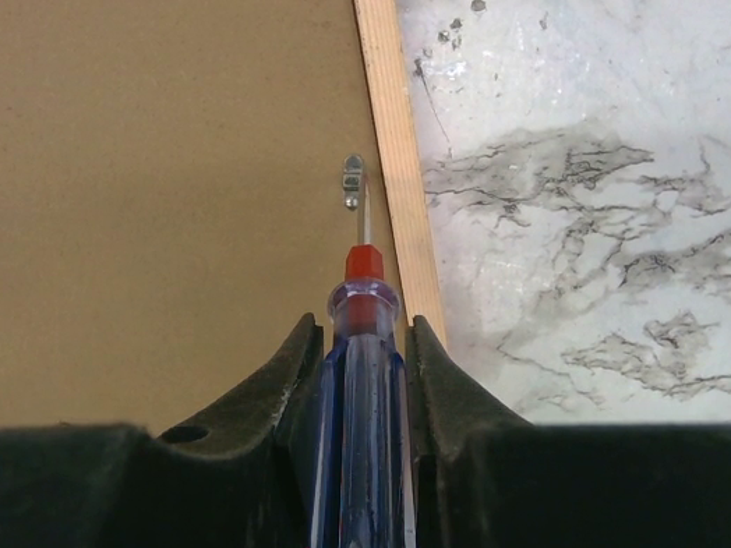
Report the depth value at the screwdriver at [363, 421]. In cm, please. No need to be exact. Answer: Approx. 11 centimeters
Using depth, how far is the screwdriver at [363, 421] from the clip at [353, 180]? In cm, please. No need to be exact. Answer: Approx. 14 centimeters
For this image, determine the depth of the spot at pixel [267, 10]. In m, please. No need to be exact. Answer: Approx. 0.22 meters
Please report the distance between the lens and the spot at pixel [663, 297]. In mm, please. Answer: Approx. 249 millimeters
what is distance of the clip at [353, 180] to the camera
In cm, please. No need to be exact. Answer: Approx. 23 centimeters
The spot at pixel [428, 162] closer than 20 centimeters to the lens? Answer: No
